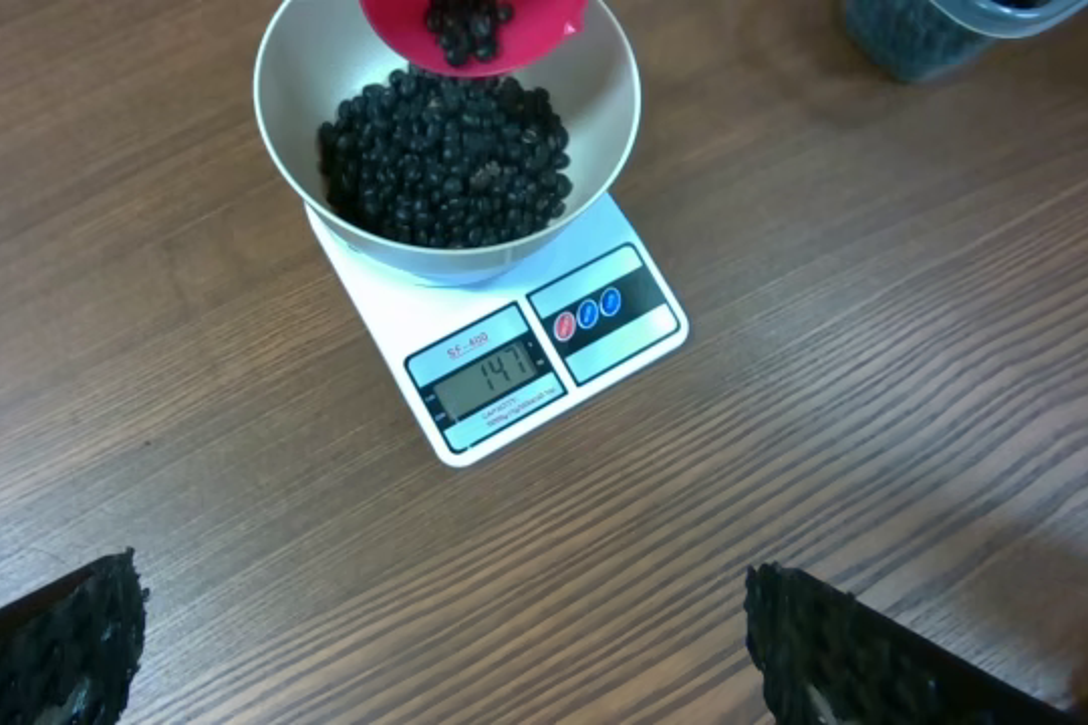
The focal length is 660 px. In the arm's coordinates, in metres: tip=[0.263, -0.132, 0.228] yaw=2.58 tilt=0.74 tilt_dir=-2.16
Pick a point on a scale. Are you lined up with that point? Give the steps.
Scale: pixel (510, 345)
Where the gripper would land, going straight down: (448, 569)
Offset right in the image ≈ 0.030 m
Offset up in the image ≈ 0.110 m
Image right, in the arm's axes = (cos(yaw), sin(yaw)) = (cos(2.58), sin(2.58)) = (-0.846, 0.533)
Image up, in the arm's axes = (-sin(yaw), cos(yaw)) = (-0.533, -0.846)
Move = offset right * image right + offset up * image up = 0.030 * (-0.846, 0.533) + 0.110 * (-0.533, -0.846) = (-0.084, -0.077) m
Goal = tip + move = (0.263, -0.132) + (-0.084, -0.077) = (0.179, -0.209) m
Distance to move = sqrt((-0.084)^2 + (-0.077)^2) = 0.114 m
Lined up (within 0.02 m)? 0.114 >= 0.02, so no
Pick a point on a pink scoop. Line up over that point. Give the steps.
Pink scoop: pixel (528, 29)
Where the gripper would land, going straight down: (448, 569)
Offset right in the image ≈ 0.028 m
Offset up in the image ≈ 0.200 m
Image right, in the arm's axes = (cos(yaw), sin(yaw)) = (cos(2.58), sin(2.58)) = (-0.846, 0.533)
Image up, in the arm's axes = (-sin(yaw), cos(yaw)) = (-0.533, -0.846)
Move = offset right * image right + offset up * image up = 0.028 * (-0.846, 0.533) + 0.200 * (-0.533, -0.846) = (-0.130, -0.154) m
Goal = tip + move = (0.263, -0.132) + (-0.130, -0.154) = (0.133, -0.286) m
Distance to move = sqrt((-0.130)^2 + (-0.154)^2) = 0.202 m
Lined up already (within 0.02 m)? 0.202 >= 0.02, so no
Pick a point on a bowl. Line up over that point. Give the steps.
Bowl: pixel (323, 53)
Where the gripper would land, going straight down: (448, 569)
Offset right in the image ≈ -0.064 m
Offset up in the image ≈ 0.239 m
Image right, in the arm's axes = (cos(yaw), sin(yaw)) = (cos(2.58), sin(2.58)) = (-0.846, 0.533)
Image up, in the arm's axes = (-sin(yaw), cos(yaw)) = (-0.533, -0.846)
Move = offset right * image right + offset up * image up = -0.064 * (-0.846, 0.533) + 0.239 * (-0.533, -0.846) = (-0.073, -0.236) m
Goal = tip + move = (0.263, -0.132) + (-0.073, -0.236) = (0.190, -0.368) m
Distance to move = sqrt((-0.073)^2 + (-0.236)^2) = 0.247 m
Lined up already (within 0.02 m)? 0.247 >= 0.02, so no
